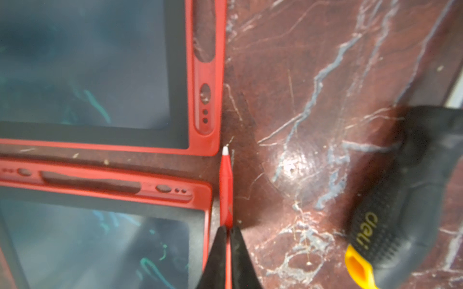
Prompt: Lining up with the tablet at (105,78) — what's the left/right and up/down move for the gripper?
Response: 5.8 cm to the left, then 7.9 cm up

Prompt: How deep is the tablet at (105,78) relative to the fingertips, in the gripper's pointing direction?
Response: 1.7 cm

Prompt: How far is the screwdriver at (396,219) from where the picture was taken?
Response: 7.0 cm

Prompt: How far should the hand move laterally to line up with the screwdriver at (396,219)?
Response: 7.2 cm to the right

Prompt: To aim straight at the screwdriver at (396,219), how far up or down in the end effector's frame should the gripper travel?
Response: 2.9 cm up

